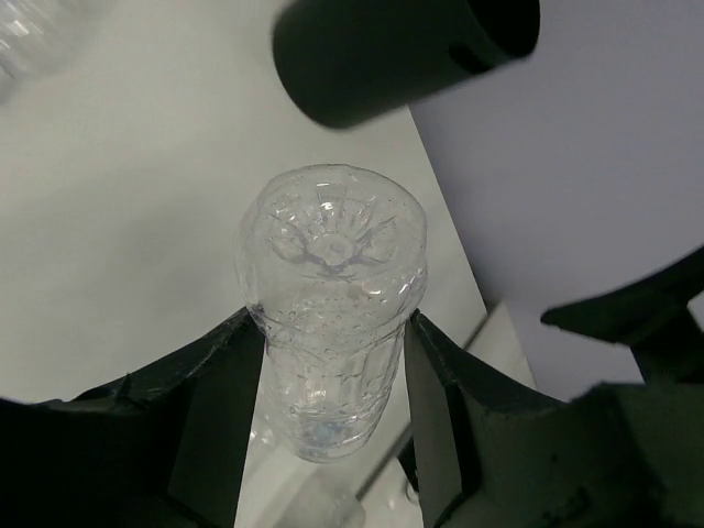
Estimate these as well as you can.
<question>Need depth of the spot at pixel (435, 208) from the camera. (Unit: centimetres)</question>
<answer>72.8 centimetres</answer>
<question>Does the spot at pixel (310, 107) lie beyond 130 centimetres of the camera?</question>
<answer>No</answer>
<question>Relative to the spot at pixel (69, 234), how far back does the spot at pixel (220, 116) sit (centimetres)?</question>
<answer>10.5 centimetres</answer>
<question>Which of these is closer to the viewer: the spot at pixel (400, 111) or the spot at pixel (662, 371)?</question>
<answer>The spot at pixel (662, 371)</answer>
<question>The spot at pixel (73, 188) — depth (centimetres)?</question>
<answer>36.1 centimetres</answer>
